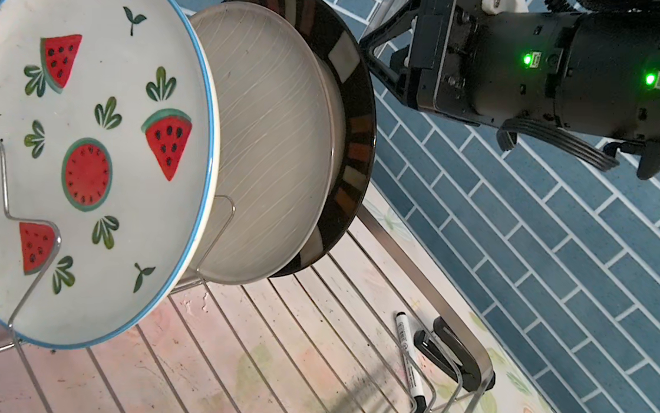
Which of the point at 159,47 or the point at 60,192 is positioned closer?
the point at 159,47

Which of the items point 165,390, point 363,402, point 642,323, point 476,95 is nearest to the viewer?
point 476,95

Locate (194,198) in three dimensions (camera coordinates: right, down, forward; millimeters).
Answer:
(-70, -3, 224)

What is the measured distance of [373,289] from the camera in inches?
19.44

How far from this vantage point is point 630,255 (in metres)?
0.503

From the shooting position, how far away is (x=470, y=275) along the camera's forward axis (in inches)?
26.08

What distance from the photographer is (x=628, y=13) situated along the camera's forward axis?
14.8 cm

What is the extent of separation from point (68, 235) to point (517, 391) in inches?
20.92

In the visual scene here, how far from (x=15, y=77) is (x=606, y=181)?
63.9cm

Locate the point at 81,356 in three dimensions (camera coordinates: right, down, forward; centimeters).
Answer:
(-16.5, 9.5, 29.3)

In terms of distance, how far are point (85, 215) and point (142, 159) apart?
0.171 feet

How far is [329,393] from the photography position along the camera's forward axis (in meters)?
0.362

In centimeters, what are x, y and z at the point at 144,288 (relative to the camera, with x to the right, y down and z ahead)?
(-9.9, 4.3, 23.4)

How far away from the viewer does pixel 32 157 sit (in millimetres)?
283

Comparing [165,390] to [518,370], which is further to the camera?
[518,370]

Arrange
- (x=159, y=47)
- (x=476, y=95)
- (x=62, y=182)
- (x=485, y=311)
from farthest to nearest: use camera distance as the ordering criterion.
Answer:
(x=485, y=311) → (x=62, y=182) → (x=159, y=47) → (x=476, y=95)

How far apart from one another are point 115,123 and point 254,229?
0.111m

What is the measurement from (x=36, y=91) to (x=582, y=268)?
642 millimetres

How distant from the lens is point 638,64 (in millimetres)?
139

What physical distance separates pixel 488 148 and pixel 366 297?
319 mm

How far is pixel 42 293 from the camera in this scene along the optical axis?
0.267 meters

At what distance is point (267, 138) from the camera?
1.022 feet

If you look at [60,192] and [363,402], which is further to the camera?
[363,402]
